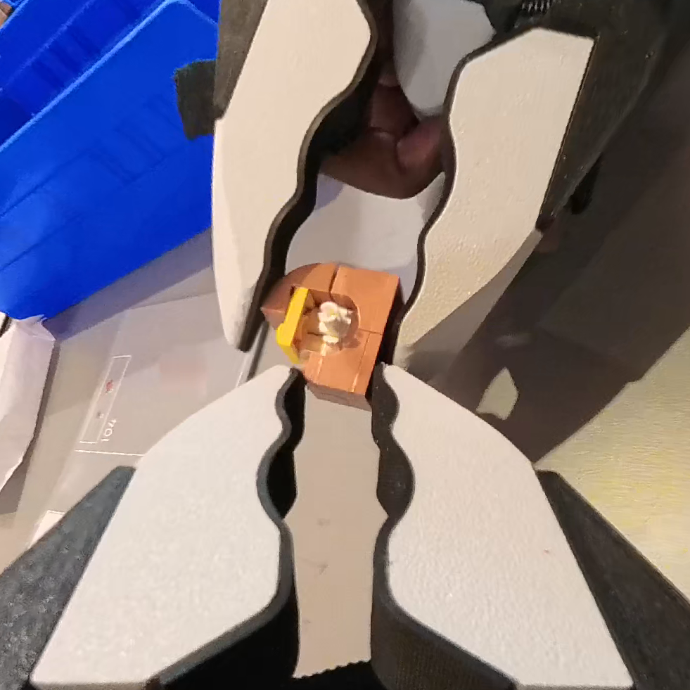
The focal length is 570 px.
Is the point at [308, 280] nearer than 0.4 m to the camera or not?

yes

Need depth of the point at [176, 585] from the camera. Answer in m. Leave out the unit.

0.070

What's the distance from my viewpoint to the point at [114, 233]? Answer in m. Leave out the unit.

0.345

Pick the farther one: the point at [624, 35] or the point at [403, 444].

point at [624, 35]

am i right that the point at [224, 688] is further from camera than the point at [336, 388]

no

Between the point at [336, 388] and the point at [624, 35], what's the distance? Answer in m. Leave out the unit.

0.098

